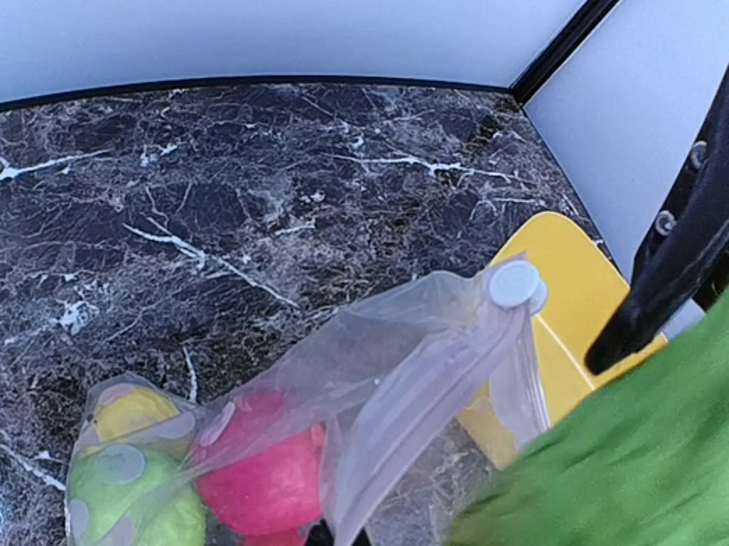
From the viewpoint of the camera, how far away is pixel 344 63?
23.57 inches

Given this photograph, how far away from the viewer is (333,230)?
0.470 metres

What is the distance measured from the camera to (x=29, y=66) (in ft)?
1.228

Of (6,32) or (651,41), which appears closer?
(6,32)

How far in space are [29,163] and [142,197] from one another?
121 mm

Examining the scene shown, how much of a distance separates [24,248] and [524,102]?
0.817 metres

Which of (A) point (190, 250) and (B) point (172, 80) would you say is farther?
(B) point (172, 80)

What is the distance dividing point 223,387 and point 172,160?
22.6 cm

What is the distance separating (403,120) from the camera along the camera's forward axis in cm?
60.1

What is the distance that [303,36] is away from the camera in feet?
1.733

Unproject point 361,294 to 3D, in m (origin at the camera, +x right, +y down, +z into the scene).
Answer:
(-0.003, 0.020, 0.450)

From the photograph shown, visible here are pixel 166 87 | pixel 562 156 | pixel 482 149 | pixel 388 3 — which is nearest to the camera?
pixel 166 87

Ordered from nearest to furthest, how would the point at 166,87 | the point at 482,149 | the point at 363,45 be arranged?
the point at 166,87 < the point at 363,45 < the point at 482,149

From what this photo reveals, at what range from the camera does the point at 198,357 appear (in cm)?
35.9

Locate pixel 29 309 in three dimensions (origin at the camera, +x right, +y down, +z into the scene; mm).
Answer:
(-263, 28, 312)

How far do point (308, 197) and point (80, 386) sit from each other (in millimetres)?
282

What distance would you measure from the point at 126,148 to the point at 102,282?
5.72 inches

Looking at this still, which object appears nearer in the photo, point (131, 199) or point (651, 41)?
point (131, 199)

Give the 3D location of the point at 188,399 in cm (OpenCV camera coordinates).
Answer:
(-13.4, 9.6, 34.0)

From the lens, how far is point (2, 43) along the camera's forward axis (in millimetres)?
334

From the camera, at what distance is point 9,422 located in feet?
0.885

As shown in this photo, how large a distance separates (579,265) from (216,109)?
0.419 meters

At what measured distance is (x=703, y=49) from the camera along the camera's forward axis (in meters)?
0.538
